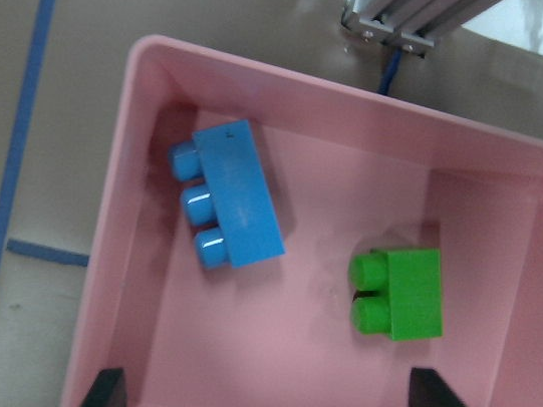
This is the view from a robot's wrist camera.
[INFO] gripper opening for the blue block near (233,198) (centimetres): 5.8
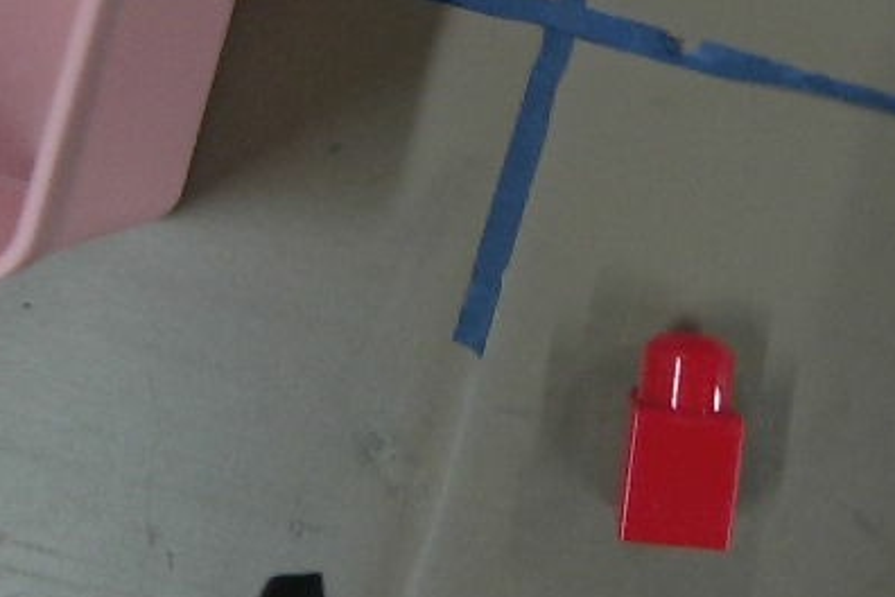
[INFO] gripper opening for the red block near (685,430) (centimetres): 3.0
